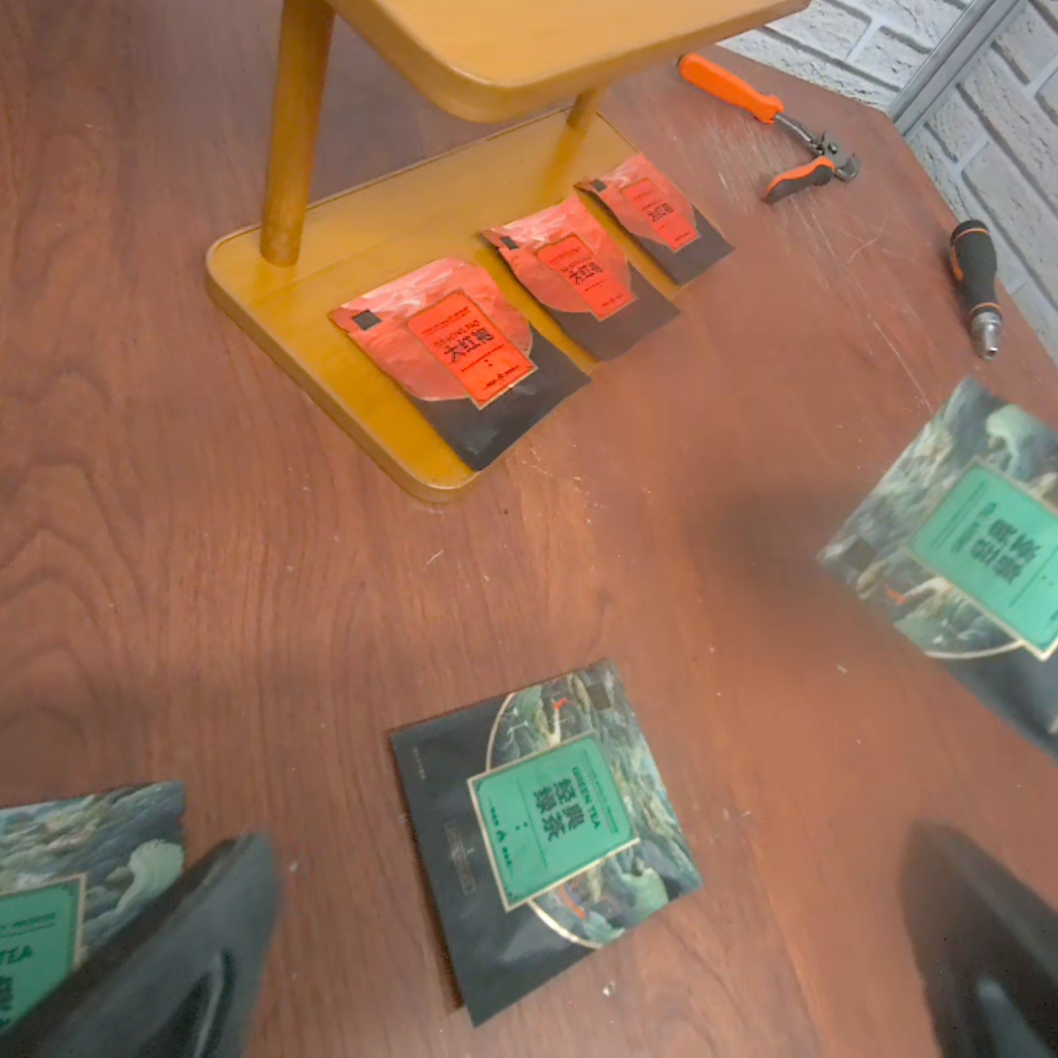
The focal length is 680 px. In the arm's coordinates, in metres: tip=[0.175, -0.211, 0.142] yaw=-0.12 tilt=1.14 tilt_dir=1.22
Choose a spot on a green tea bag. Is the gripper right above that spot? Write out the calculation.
Green tea bag: at (1004, 560)
Where the gripper would land: (378, 922)
Offset right in the picture: about 0.143 m
Offset up in the picture: about 0.083 m
Picture right, in the arm's axes = (cos(yaw), sin(yaw)) = (cos(-0.12), sin(-0.12)) = (0.993, -0.120)
Picture up, in the arm's axes = (-sin(yaw), cos(yaw)) = (0.120, 0.993)
Move = offset right * picture right + offset up * picture up = 0.143 * (0.993, -0.120) + 0.083 * (0.120, 0.993) = (0.152, 0.065) m
Target = tip + move = (0.175, -0.211) + (0.152, 0.065) = (0.327, -0.146) m
Length of the move = sqrt(0.152^2 + 0.065^2) = 0.165 m
Lined up (within 0.02 m)? 0.165 >= 0.02, so no
